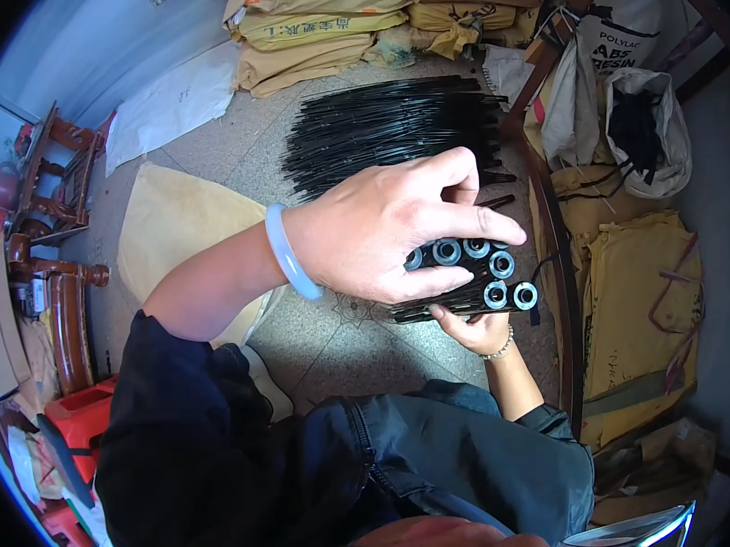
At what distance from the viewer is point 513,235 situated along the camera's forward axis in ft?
0.504

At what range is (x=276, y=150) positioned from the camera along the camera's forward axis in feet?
2.630

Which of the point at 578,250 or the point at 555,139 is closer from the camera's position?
the point at 555,139

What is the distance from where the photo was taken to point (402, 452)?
225 millimetres

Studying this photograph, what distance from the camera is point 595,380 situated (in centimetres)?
56.5

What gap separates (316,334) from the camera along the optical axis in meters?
0.723

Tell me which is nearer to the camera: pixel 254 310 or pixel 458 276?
pixel 458 276

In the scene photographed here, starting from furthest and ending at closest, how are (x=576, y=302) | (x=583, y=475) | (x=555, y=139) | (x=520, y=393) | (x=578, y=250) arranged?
(x=578, y=250) → (x=576, y=302) → (x=555, y=139) → (x=520, y=393) → (x=583, y=475)

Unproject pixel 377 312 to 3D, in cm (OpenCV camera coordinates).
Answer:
(3.2, 10.0, 71.4)

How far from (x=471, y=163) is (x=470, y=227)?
0.142 ft

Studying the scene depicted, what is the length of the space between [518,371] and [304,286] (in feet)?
0.915

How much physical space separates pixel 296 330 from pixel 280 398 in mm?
193

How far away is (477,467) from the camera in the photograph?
196 millimetres

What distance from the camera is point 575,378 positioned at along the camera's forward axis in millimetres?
517

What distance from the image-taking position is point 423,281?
166mm

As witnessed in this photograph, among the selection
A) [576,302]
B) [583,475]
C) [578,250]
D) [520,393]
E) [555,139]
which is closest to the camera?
[583,475]

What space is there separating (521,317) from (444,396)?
49.0 cm

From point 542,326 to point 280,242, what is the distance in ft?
2.551

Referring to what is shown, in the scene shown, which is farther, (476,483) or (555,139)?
(555,139)

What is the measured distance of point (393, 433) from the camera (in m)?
0.243

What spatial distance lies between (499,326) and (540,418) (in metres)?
0.169

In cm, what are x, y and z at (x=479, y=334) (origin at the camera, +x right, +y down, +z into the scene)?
(11.3, 6.1, 25.8)

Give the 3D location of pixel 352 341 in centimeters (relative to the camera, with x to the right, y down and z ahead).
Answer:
(-3.2, 17.6, 71.2)
